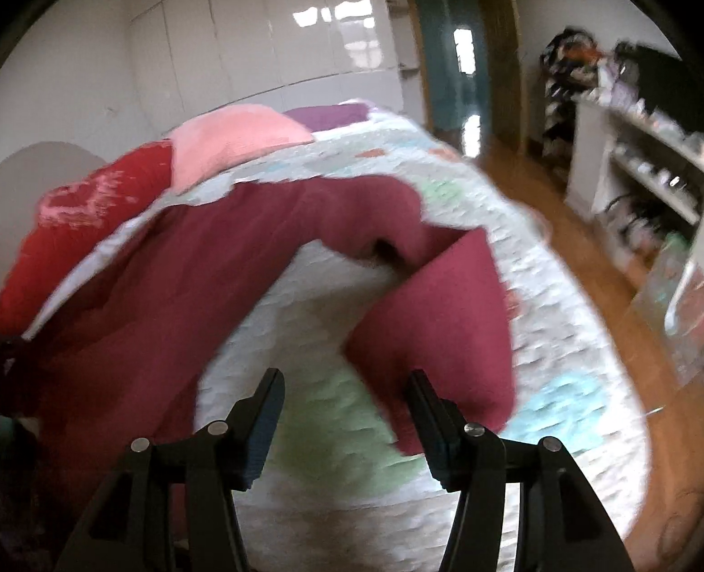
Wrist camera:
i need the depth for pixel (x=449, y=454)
~6.6 centimetres
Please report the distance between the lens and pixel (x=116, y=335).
~20.6 centimetres
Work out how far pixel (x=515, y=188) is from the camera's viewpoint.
~141.5 centimetres
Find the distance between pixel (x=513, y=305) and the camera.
~19.1 centimetres
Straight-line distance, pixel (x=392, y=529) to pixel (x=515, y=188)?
~179.0 centimetres
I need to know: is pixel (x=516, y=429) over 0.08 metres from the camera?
yep
